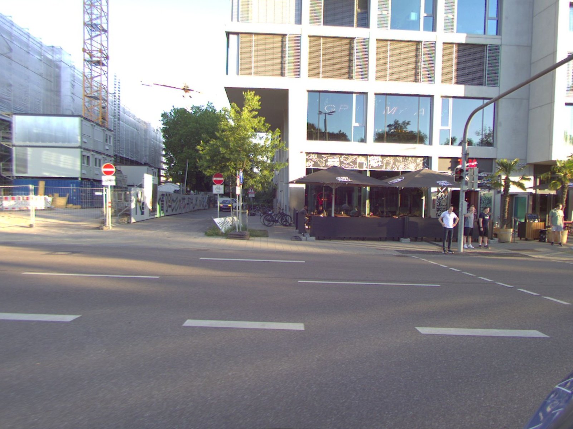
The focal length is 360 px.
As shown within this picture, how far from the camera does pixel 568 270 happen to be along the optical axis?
396 inches

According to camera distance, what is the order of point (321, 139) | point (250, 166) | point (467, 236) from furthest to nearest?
point (321, 139) > point (250, 166) > point (467, 236)

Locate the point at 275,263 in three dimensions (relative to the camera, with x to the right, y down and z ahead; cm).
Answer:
(-31, 130, 983)

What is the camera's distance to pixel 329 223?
637 inches

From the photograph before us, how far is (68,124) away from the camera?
3275 centimetres

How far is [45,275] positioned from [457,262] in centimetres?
1087

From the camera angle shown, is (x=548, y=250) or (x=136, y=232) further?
(x=136, y=232)

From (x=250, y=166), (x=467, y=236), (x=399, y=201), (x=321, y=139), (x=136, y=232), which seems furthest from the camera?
(x=399, y=201)

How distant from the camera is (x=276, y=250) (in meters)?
13.0

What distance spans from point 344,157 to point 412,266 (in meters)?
13.2

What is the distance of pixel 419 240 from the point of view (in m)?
16.4

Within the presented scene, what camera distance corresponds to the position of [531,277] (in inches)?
341

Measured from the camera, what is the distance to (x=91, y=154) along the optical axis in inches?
1387

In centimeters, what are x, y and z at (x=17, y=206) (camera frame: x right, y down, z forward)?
(-1937, -53, 2530)

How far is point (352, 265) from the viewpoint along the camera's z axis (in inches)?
385

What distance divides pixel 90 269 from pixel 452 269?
9063mm

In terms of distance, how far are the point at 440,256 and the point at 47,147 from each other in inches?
1384

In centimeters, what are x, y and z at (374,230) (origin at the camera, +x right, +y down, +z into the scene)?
(402, 69, 1640)

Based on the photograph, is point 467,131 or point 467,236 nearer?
point 467,131

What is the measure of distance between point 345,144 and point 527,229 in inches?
415

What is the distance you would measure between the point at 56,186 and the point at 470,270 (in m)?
35.5

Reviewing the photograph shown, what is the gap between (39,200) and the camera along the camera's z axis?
1064 inches

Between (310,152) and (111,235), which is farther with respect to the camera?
(310,152)
